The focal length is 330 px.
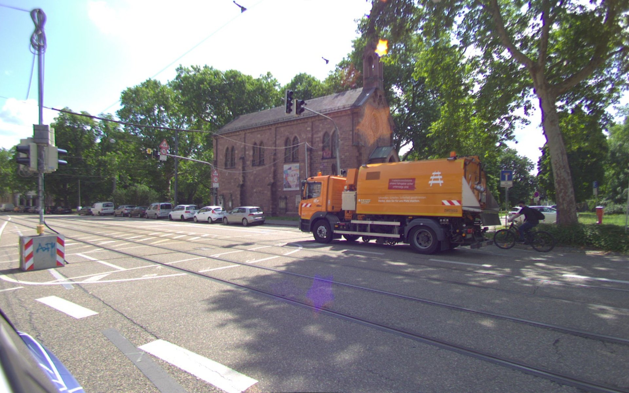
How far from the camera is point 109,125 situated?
63.8 m

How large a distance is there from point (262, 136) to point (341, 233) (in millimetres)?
24277

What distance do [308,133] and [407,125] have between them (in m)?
13.8

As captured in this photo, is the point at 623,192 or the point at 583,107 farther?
the point at 623,192

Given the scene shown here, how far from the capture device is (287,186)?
107 ft

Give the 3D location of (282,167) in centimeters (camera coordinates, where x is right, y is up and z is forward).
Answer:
(-279, 278, 3307)

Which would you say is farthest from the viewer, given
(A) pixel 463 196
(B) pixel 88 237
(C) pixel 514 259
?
(B) pixel 88 237

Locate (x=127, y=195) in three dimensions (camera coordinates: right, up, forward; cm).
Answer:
(-3159, -7, 5678)

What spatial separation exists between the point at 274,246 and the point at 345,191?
370 cm

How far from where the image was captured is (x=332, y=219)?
1274 cm

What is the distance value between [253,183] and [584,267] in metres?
30.6

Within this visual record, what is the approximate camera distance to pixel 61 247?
7.93 m

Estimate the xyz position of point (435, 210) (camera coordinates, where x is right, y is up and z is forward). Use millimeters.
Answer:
(3835, -433, 9939)

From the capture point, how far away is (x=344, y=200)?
1294 centimetres

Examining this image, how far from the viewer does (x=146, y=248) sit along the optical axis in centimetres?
1069

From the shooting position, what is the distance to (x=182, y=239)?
43.6 feet

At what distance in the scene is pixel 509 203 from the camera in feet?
35.0

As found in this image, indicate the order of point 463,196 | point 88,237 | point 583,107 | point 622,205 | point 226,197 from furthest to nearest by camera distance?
point 622,205 > point 226,197 > point 583,107 > point 88,237 > point 463,196

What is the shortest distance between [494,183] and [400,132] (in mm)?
36326

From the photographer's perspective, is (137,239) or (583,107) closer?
(137,239)

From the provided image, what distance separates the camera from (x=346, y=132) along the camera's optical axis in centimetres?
2873

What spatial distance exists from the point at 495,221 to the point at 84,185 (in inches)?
2839

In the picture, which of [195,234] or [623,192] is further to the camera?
[623,192]
